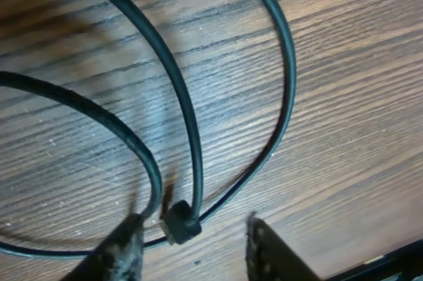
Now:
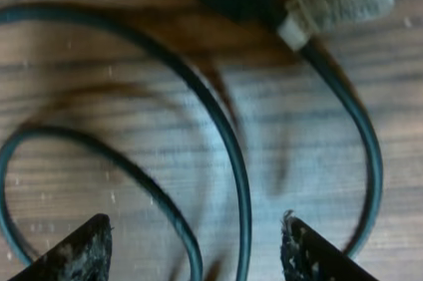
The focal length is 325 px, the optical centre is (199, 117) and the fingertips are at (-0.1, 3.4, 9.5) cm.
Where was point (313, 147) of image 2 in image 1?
[234, 40]
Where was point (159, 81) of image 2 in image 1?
out of view
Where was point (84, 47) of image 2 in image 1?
out of view
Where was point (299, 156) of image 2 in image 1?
[224, 52]
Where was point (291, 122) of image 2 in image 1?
[213, 17]
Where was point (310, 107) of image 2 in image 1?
out of view
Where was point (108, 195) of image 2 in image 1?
[45, 139]
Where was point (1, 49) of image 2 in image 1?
out of view
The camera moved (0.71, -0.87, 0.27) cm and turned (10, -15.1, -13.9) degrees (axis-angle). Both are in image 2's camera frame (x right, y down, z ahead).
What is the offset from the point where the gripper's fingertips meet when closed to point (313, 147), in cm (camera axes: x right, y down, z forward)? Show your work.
In image 1: (234, 40)
Lens distortion: small
Without the rotation = (234, 40) rotated by (-10, 15.1, 13.9) degrees = (335, 116)
Parallax in y = 116 - 147 = -31 px
Pixels from centre = 116 - 117 = -1 px
Depth = (focal length * move down - pixels from centre * move ahead) / parallax = (325 * (-0.87) - (-1) * 0.27) / (-31) = (-282.75 - (-0.27)) / (-31) = -282.48 / (-31) = 9.1 cm
Right of the camera = (x - centre x) * depth / focal length = (313 - 199) * 9.1 / 325 = 3.2 cm
Down from the camera = (y - centre y) * depth / focal length = (147 - 117) * 9.1 / 325 = 0.8 cm
From the fingertips = (right, down, depth) - fingertips = (3.2, 0.8, 9.1) - (-0.1, 3.4, 9.5) = (3.3, -2.6, -0.4) cm
Would closing now pinch that exact spot? no
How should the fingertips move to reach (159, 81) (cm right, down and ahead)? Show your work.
In image 1: out of view, so can't triangulate
Depth by eye ≈ 8.2 cm
Right of the camera = (x - centre x) * depth / focal length = (159 - 199) * 8.2 / 325 = -1.0 cm
Down from the camera = (y - centre y) * depth / focal length = (81 - 117) * 8.2 / 325 = -0.9 cm
From the fingertips = (right, down, depth) - fingertips = (-1.0, -0.9, 8.2) - (-0.1, 3.4, 9.5) = (-0.9, -4.3, -1.3) cm
Would closing now pinch that exact spot? no
